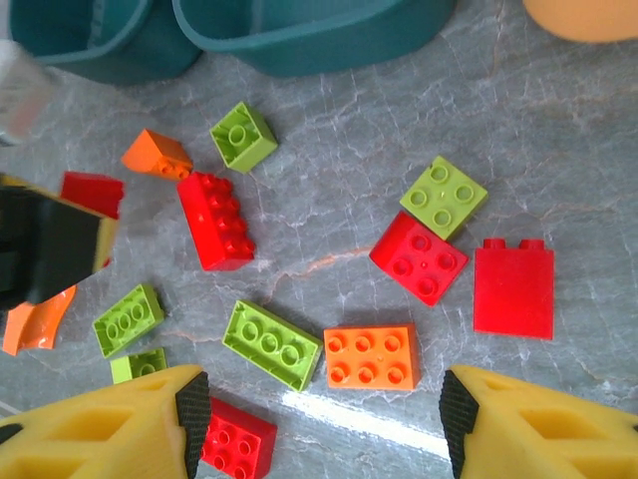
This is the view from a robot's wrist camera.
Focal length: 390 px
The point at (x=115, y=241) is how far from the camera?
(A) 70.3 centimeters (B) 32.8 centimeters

B

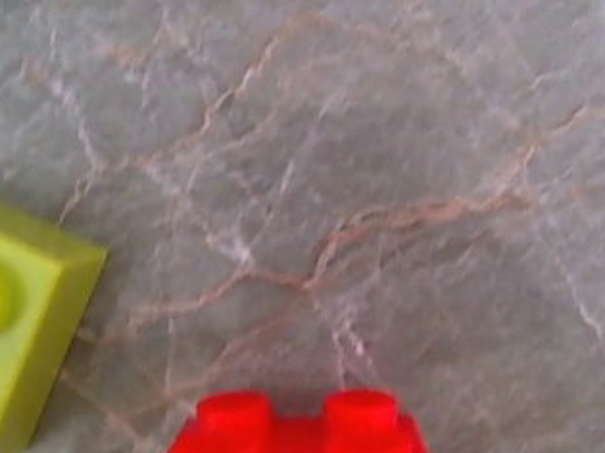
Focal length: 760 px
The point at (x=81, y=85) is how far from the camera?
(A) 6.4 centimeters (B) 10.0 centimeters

B

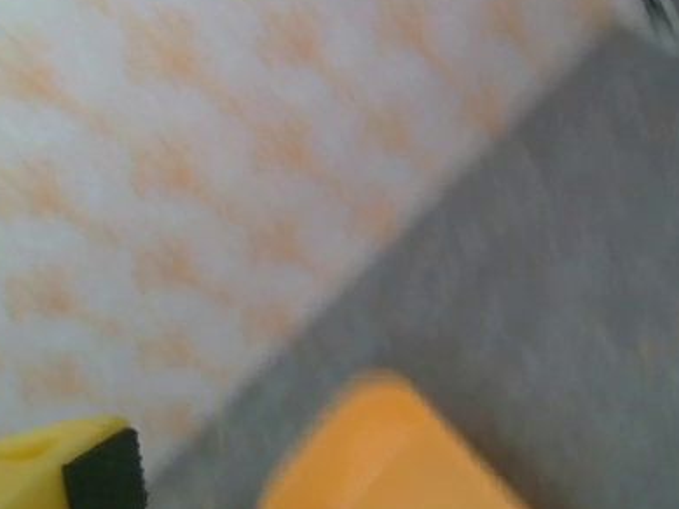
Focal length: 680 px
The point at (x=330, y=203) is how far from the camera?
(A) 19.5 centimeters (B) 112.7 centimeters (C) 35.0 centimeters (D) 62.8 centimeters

D

